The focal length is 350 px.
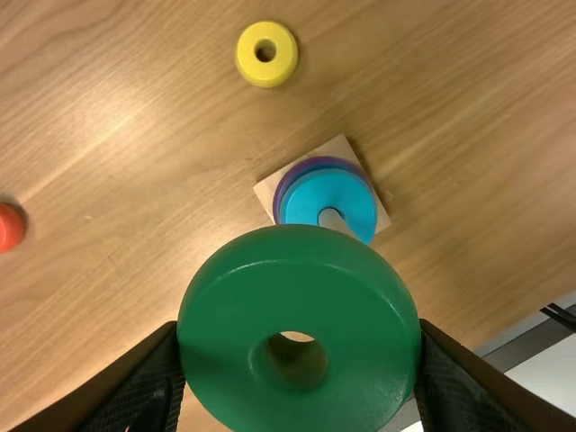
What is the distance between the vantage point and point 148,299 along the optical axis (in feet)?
1.052

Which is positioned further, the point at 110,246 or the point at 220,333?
the point at 110,246

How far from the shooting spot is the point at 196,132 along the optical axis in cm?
29.6

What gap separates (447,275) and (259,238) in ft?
0.923

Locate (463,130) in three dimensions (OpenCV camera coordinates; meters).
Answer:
(0.144, -0.070, 0.293)

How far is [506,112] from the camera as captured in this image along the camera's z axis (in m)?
0.290

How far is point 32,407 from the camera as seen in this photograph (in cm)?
34.0

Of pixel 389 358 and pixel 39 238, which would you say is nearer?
pixel 389 358

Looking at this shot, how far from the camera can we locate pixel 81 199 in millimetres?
307

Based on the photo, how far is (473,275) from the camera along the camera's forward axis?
12.30 inches

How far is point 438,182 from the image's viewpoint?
0.984 ft

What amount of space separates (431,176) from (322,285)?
0.851 ft

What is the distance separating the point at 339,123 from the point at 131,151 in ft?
0.585

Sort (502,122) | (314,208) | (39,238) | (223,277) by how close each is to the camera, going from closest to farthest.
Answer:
(223,277) < (314,208) < (502,122) < (39,238)

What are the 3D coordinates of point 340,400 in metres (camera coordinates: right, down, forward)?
(0.011, 0.041, 0.078)

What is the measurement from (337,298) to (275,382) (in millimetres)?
28

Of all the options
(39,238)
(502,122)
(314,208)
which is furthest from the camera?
(39,238)

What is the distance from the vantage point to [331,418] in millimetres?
80

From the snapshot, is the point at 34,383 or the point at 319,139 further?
the point at 34,383

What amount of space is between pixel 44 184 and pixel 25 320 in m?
0.131

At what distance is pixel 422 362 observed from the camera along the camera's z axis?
82 mm

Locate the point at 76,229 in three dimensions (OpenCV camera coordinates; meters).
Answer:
(-0.191, 0.013, 0.312)

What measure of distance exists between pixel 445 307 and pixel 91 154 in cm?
34.0
